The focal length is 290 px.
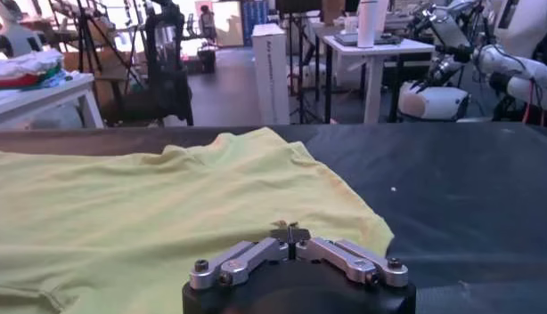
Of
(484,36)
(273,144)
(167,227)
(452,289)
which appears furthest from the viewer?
(484,36)

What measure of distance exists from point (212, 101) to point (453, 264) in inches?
131.09

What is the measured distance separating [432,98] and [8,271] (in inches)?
106.08

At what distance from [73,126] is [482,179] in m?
2.985

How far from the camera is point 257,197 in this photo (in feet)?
1.072

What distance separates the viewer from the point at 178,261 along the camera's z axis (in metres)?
0.252

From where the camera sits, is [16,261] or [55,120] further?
[55,120]

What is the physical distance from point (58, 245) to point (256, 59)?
91.8cm

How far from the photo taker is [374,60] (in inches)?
49.06

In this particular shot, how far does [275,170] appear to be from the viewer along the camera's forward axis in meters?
0.378

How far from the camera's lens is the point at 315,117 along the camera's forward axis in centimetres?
257.9

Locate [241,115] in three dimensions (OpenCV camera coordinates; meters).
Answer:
(-0.317, -0.417, 2.940)

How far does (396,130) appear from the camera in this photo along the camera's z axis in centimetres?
47.6

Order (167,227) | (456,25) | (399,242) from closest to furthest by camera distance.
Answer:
1. (399,242)
2. (167,227)
3. (456,25)

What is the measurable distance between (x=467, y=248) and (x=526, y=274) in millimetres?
40

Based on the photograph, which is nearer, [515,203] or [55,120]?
[515,203]

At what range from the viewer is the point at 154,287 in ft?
0.752

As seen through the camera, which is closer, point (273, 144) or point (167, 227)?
point (167, 227)

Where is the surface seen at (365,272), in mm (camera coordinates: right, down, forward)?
(47, 60, 149)

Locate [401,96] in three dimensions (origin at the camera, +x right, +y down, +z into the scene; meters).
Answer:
(1.117, -0.529, 2.567)

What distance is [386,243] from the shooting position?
24.7cm

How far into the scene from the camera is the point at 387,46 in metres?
1.190

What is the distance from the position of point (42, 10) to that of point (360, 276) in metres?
5.715
